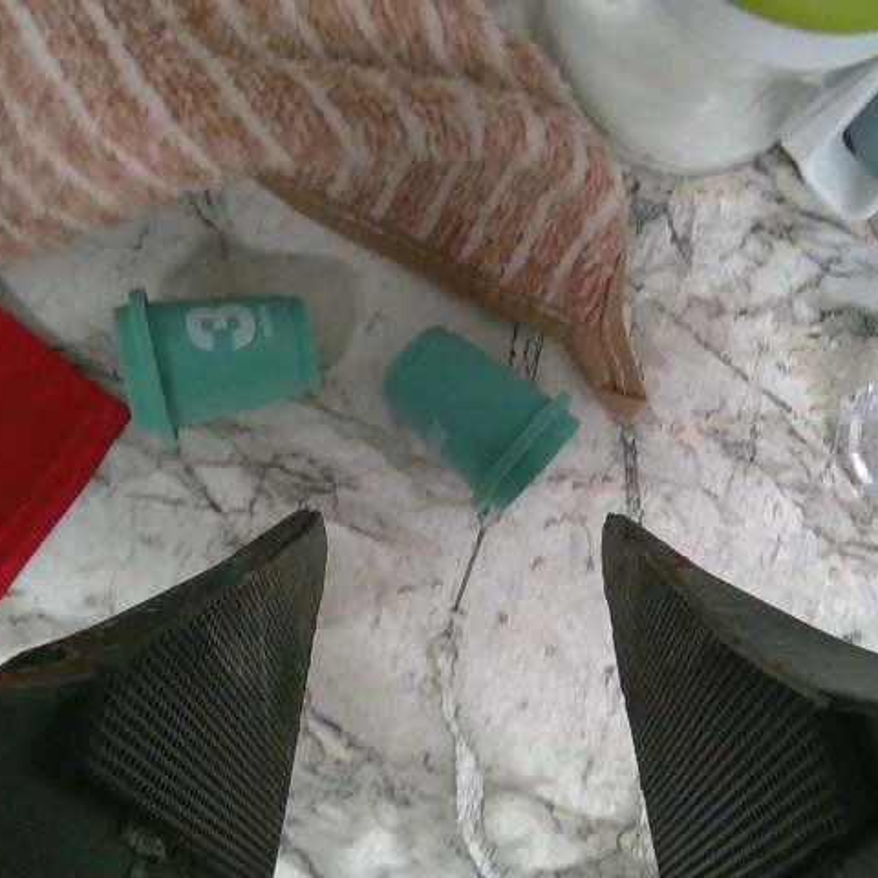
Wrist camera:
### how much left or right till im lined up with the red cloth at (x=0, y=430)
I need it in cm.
The side-to-side move that centers the gripper on the red cloth at (x=0, y=430) is 11.1 cm to the left.

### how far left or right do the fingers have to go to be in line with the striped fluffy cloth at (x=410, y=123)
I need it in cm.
The side-to-side move that centers the gripper on the striped fluffy cloth at (x=410, y=123) is 0.6 cm to the left.

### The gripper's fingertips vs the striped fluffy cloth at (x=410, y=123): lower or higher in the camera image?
The gripper's fingertips are lower in the camera image.

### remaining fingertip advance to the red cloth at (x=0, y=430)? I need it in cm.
Only counting the approach direction, the red cloth at (x=0, y=430) is forward of the fingertip plane by 3.4 cm.

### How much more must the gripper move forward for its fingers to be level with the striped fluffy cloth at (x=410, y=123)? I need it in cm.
In the gripper's forward direction, the gap from the tips to the striped fluffy cloth at (x=410, y=123) measures 6.1 cm.

